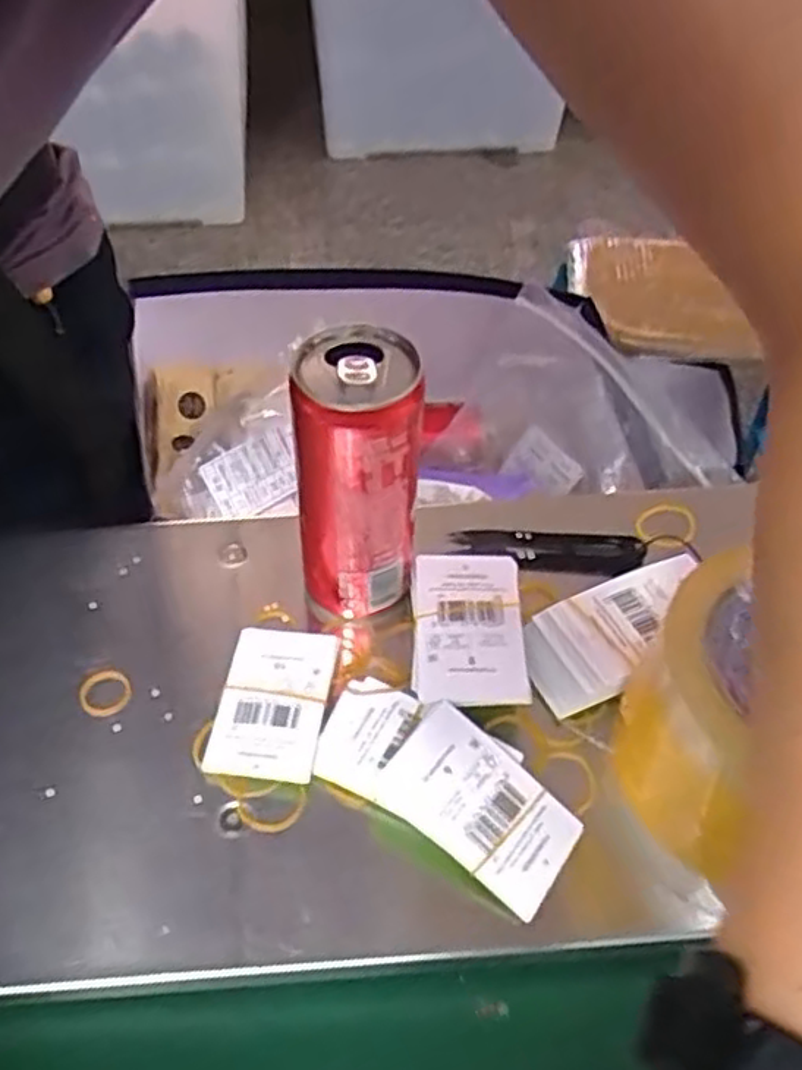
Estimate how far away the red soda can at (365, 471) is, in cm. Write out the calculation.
Edges: (355, 324), (355, 618)
Real span ≈ 13.7 cm
Apparent span = 618 - 324 = 294 px
Focal length ≈ 890 px
Depth = focal length · real span / apparent span = 890 · 13.7 / 294 = 41.5 cm
